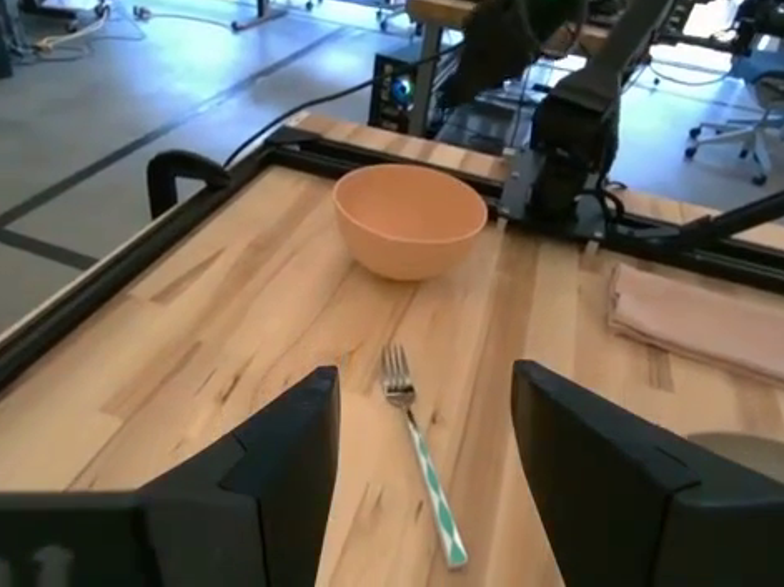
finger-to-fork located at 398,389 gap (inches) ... 12.8
